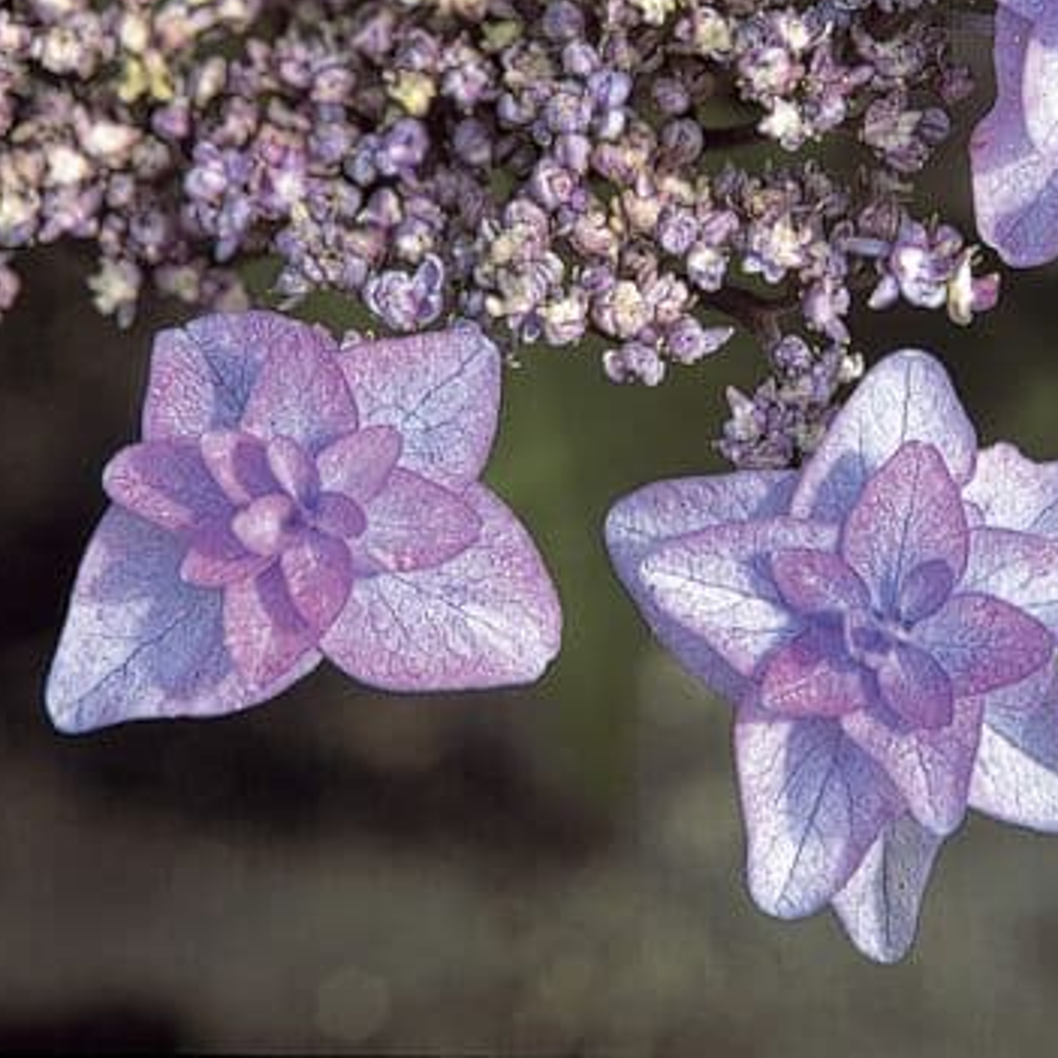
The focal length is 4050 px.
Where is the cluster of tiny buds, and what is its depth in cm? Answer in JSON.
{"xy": [381, 94], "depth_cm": 29.9}
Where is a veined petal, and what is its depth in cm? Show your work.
Location: (146, 637)
Edge pixels: (79, 577), (239, 709)
Apparent span = √((239 - 79)² + (709 - 577)²) = 207 px
True span ≈ 1.4 cm
Depth = focal length × true span / apparent span = 4050 × 1.4 / 207 = 27.4 cm
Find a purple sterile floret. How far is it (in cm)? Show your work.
Location: (884, 643)
Edge pixels: (866, 378), (902, 950)
Apparent span = √((902 - 866)² + (950 - 378)²) = 573 px
True span ≈ 4.0 cm
Depth = focal length × true span / apparent span = 4050 × 4.0 / 573 = 28.3 cm
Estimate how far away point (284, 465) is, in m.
0.275
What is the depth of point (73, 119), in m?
0.300
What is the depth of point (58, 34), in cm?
29.9
